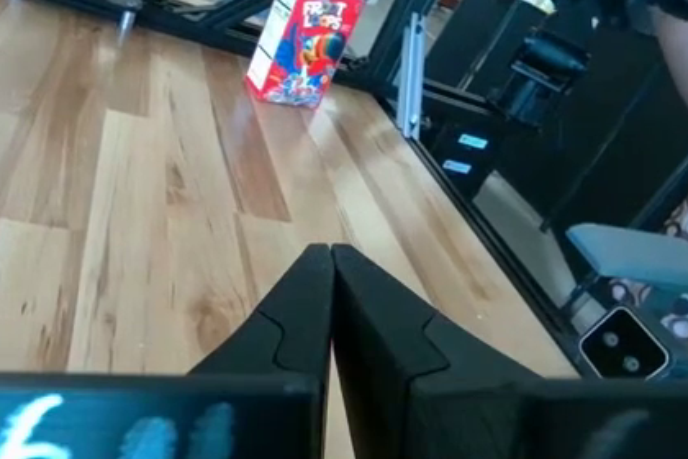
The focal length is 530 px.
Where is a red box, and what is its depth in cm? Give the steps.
Pixel: (313, 12)
Edge pixels: (264, 29), (340, 57)
Span in the image = sqrt((340 - 264)^2 + (57 - 29)^2) = 81 px
Actual span: about 7.8 cm
Depth = focal length * actual span / span in the image = 530 * 7.8 / 81 = 51.0 cm
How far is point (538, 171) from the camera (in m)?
2.626
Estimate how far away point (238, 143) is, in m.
0.436
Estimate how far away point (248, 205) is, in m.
0.365
